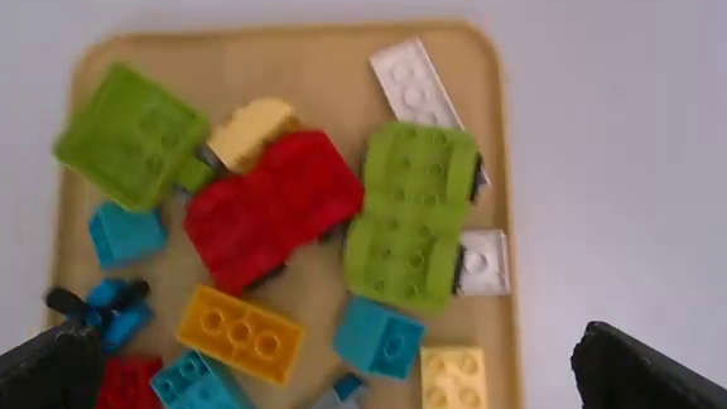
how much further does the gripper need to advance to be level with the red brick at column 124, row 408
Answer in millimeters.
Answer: Roughly 110 mm.
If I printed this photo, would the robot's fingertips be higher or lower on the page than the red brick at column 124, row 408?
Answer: Higher.
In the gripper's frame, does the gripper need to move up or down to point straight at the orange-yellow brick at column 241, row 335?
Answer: Down.
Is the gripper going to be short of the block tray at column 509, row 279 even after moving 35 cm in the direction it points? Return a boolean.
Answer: False
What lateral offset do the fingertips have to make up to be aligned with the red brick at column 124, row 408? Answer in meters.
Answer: 0.114 m to the left.
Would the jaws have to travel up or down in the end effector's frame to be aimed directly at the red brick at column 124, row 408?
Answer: Down.
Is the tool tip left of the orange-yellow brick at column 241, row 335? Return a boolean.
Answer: False
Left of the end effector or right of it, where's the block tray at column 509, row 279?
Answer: Right.
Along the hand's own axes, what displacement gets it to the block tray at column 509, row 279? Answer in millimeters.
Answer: 94 mm to the right, 98 mm down and 142 mm forward.
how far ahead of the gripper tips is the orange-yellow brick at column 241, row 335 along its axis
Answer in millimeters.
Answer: Roughly 127 mm.
